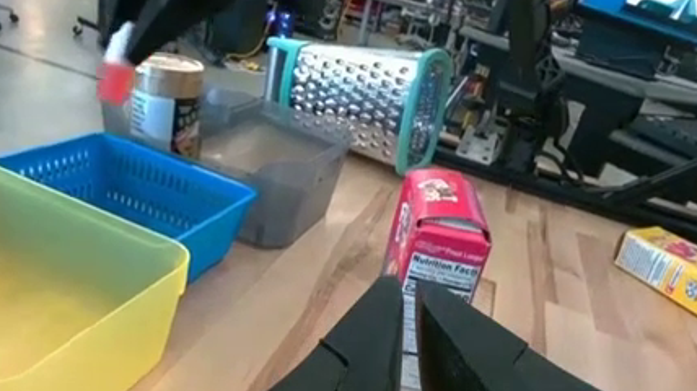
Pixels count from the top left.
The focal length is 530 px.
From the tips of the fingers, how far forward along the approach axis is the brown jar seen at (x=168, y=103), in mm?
approximately 352 mm
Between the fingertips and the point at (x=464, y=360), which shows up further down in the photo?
the point at (x=464, y=360)
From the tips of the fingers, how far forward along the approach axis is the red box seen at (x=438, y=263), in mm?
approximately 156 mm
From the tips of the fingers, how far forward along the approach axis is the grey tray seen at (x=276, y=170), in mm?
approximately 311 mm
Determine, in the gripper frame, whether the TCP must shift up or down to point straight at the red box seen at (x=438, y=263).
down
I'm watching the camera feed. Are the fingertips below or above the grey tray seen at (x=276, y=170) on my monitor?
below
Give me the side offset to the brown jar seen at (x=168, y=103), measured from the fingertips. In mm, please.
left: 175 mm
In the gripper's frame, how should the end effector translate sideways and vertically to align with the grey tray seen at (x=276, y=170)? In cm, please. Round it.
left: 8 cm, down: 6 cm
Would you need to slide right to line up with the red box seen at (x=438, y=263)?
yes
